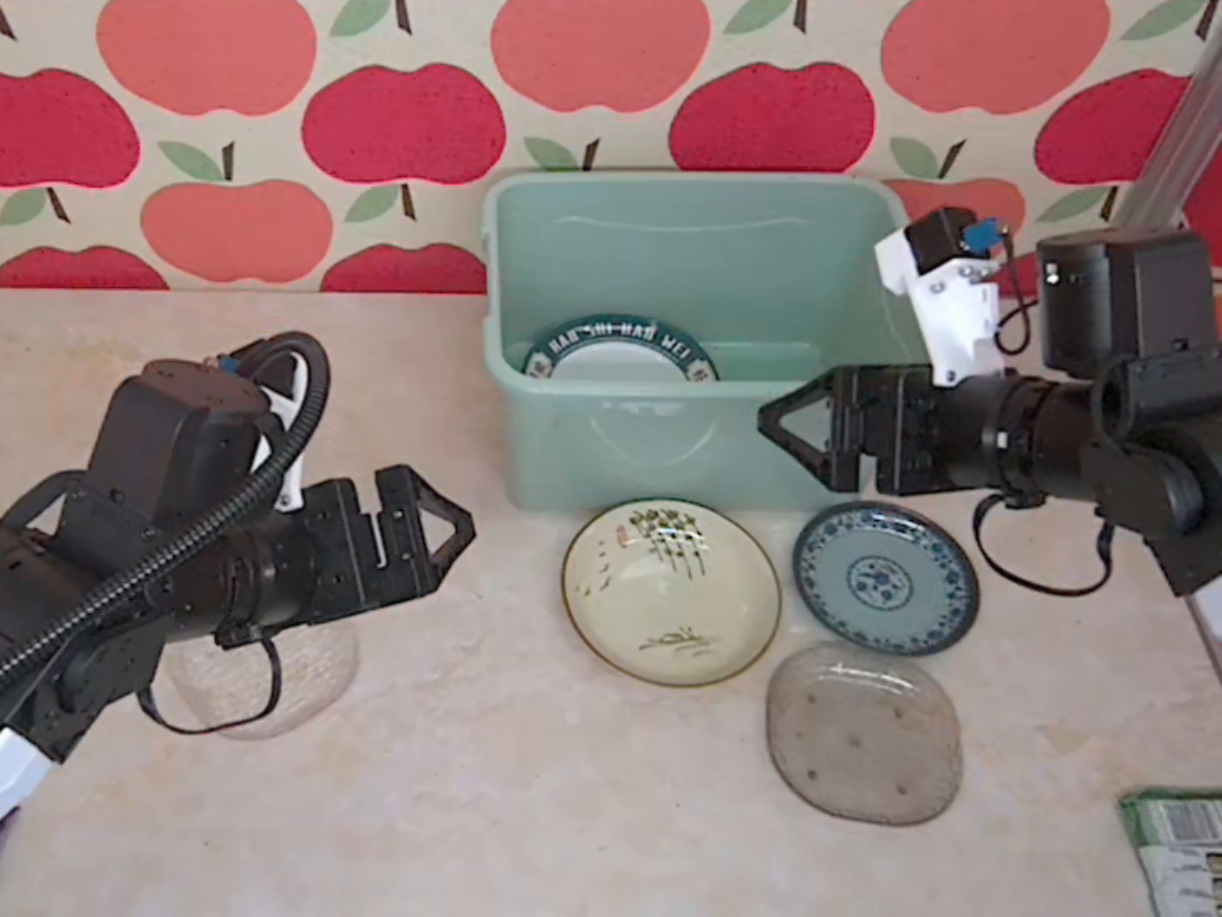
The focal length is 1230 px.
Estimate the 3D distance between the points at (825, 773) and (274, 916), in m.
0.418
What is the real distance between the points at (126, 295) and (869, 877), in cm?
85.5
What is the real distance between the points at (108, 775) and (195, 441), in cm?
51.6
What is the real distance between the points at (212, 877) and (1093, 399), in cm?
65.4
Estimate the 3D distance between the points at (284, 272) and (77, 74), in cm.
28.5
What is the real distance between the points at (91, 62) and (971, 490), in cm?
80.3
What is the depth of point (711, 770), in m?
0.921
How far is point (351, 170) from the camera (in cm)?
115.5
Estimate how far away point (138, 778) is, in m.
0.923
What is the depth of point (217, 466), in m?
0.514
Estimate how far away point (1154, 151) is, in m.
1.118
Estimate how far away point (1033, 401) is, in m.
0.584
